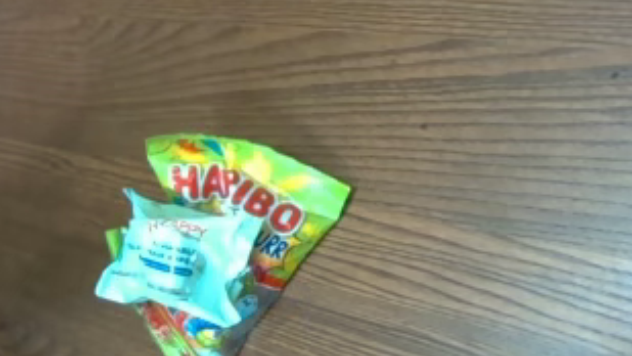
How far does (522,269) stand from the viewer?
0.389 metres

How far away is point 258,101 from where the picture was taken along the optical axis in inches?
20.23

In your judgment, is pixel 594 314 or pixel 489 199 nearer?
pixel 594 314

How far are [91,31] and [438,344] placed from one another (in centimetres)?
42.7

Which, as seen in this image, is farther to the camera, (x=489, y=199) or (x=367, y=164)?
(x=367, y=164)

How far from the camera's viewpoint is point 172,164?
465 mm

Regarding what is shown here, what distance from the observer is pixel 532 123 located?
15.87 inches

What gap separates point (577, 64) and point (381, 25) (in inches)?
5.54

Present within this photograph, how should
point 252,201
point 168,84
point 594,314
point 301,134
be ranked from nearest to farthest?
point 594,314 < point 252,201 < point 301,134 < point 168,84

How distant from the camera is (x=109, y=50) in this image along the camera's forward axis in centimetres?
61.0

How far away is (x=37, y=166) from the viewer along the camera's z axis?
2.062 feet

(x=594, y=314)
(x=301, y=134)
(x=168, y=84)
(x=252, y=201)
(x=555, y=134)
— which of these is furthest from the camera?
(x=168, y=84)

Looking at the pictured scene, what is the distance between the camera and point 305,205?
449mm

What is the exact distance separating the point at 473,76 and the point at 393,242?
0.120 m

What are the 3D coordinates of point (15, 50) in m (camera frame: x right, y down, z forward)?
(-0.290, -0.123, 0.678)

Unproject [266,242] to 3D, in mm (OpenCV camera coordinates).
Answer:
(-31, 43, 443)

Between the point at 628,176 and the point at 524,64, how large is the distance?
0.317ft

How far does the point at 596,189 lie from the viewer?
376mm

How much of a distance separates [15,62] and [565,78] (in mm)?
523

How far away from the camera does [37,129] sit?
638 mm

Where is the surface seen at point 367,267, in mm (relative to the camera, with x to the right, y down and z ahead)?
(35, 60, 442)

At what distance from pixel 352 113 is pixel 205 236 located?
13.4 centimetres

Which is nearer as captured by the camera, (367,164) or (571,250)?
(571,250)
